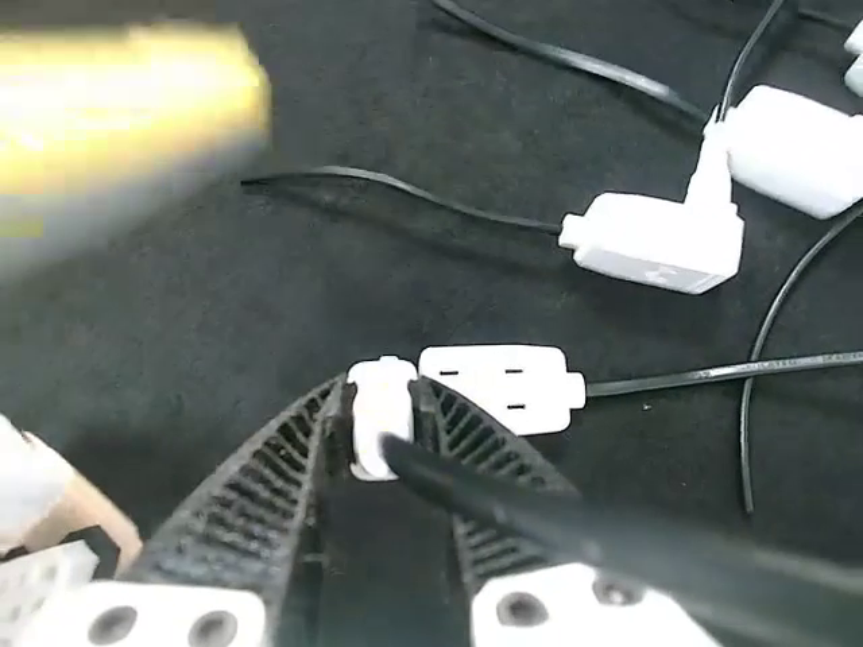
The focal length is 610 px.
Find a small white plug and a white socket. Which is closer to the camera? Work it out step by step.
Small white plug: at (367, 419), depth ≈ 12.4 cm
White socket: at (498, 384), depth ≈ 19.8 cm
Comparison: 12.4 < 19.8
Answer: small white plug
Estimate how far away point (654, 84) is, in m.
0.24
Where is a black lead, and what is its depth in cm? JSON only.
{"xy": [567, 533], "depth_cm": 8.5}
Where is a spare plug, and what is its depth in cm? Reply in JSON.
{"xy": [654, 243], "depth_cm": 20.0}
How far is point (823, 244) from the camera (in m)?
0.22
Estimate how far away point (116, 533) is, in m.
0.21
